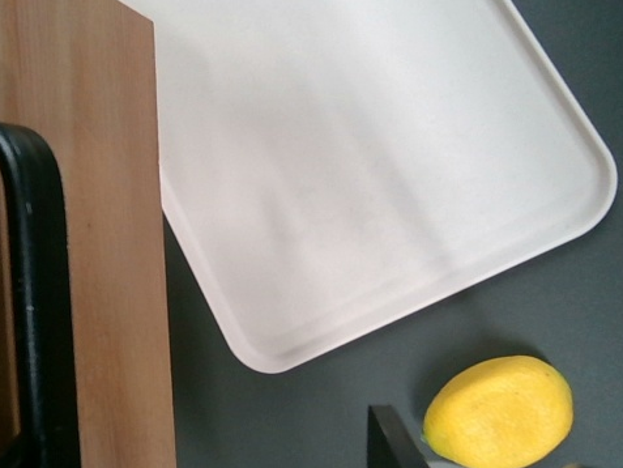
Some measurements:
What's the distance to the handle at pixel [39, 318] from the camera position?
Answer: Its depth is about 11.7 centimeters.
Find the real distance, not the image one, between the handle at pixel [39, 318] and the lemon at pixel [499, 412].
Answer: Approximately 25.6 centimeters.
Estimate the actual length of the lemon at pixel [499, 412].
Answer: It's 8.2 centimeters long.
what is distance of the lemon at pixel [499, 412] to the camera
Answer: 27.4 centimeters from the camera.
